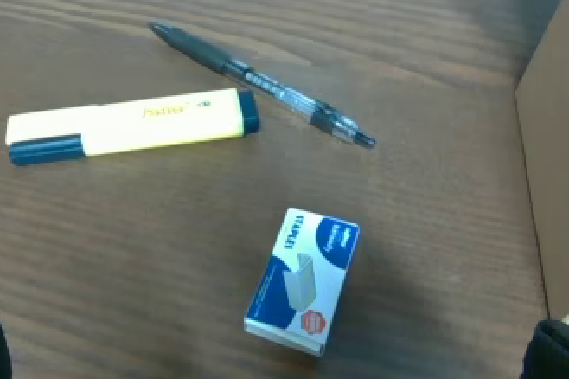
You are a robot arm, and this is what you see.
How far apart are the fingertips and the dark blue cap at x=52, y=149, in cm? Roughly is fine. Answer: 19 centimeters
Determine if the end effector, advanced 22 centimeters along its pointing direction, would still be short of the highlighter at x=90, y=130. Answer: No
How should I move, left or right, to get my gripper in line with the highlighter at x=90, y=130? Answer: Left
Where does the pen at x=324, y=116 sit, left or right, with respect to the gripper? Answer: Right
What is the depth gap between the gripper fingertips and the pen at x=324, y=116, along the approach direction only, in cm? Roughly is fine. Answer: 19 centimeters
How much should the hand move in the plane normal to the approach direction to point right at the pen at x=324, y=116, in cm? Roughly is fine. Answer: Right: 3 centimeters; down: 4 centimeters
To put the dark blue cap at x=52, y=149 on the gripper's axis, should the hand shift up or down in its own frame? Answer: Down
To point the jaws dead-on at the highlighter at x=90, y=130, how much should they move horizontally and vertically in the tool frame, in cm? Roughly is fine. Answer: Left: 8 centimeters; down: 3 centimeters
